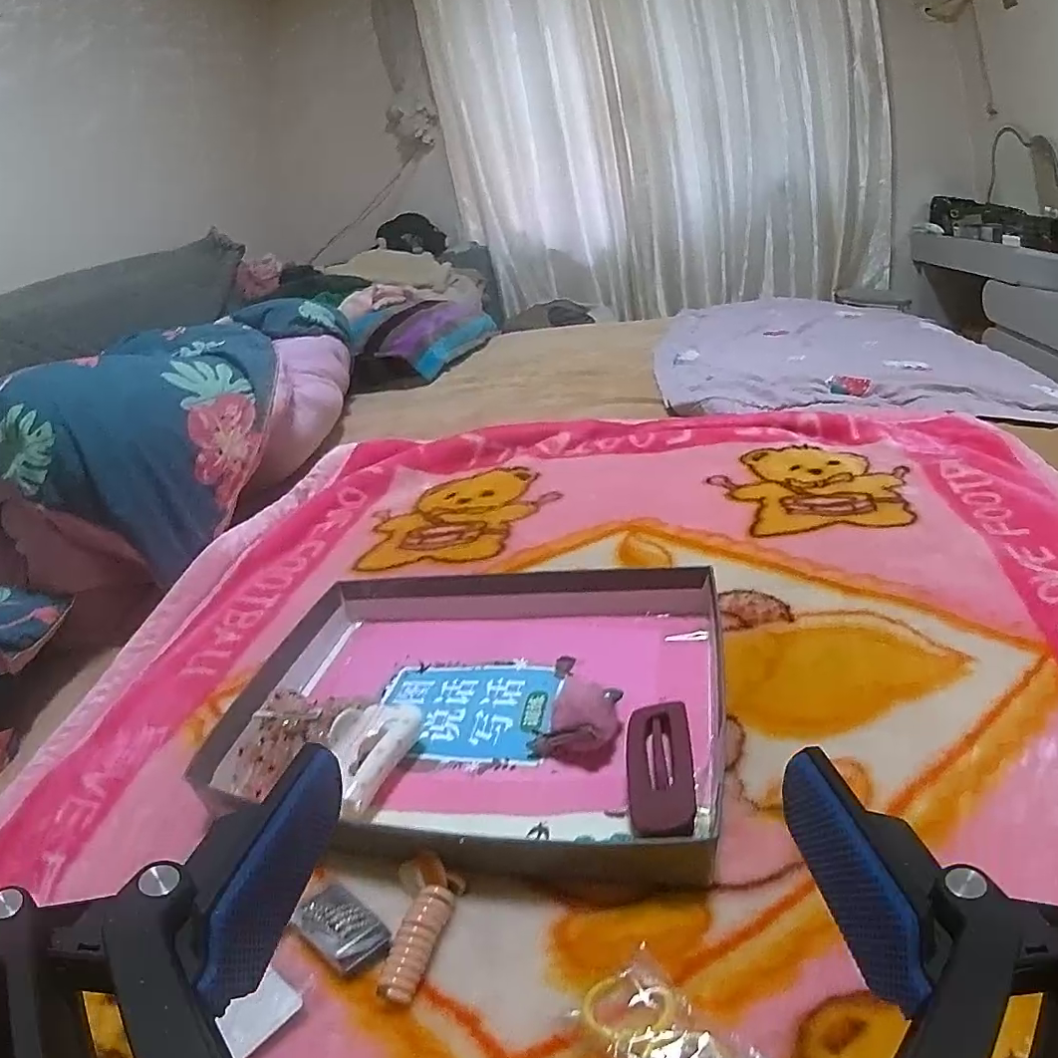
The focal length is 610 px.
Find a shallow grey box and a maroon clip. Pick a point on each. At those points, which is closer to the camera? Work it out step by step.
Shallow grey box: pixel (674, 591), depth ≈ 42.9 cm
Maroon clip: pixel (658, 730), depth ≈ 32.0 cm
Comparison: 32.0 < 42.9
Closer: maroon clip
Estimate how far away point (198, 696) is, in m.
0.443
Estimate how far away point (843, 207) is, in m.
2.137
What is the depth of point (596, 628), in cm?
43.6
